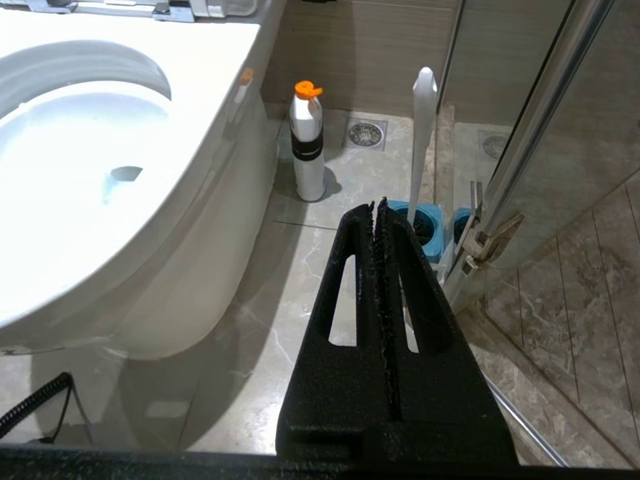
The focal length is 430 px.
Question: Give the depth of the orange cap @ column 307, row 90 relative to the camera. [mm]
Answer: approximately 706 mm

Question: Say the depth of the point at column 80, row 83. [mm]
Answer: approximately 613 mm

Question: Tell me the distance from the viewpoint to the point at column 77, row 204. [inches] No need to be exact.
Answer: approximately 25 in

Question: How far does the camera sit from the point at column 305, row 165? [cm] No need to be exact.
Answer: approximately 83 cm

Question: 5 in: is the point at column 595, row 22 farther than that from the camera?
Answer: yep

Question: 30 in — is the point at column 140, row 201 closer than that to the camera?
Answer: yep

